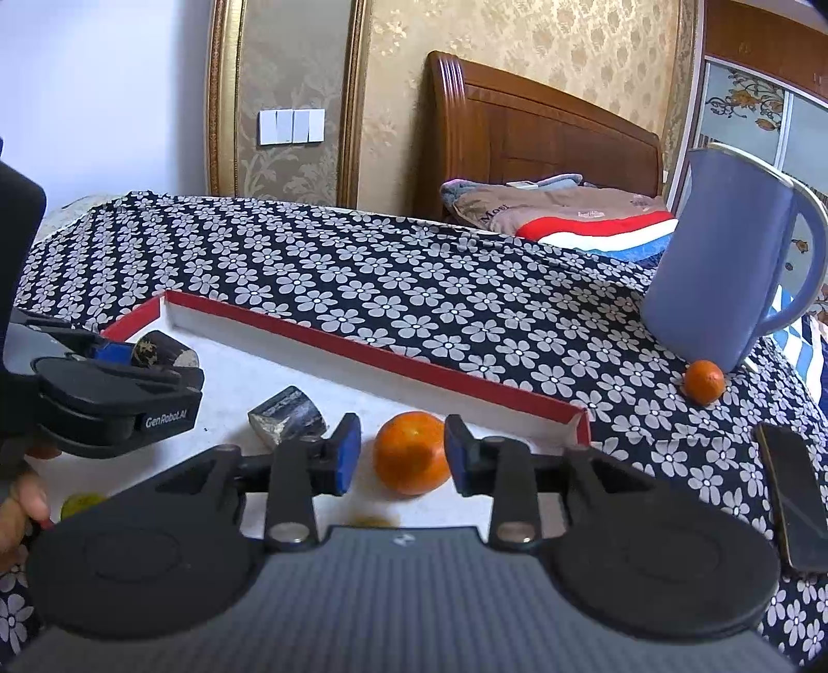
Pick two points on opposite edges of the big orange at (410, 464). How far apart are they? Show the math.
Actual size ≈ 4.3 cm
Edge pixels: (404, 412), (415, 495)
Size in the image = sqrt((415 - 404)^2 + (495 - 412)^2) = 84 px
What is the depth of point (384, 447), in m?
0.188
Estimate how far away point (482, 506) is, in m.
0.190
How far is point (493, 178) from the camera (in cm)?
121.1
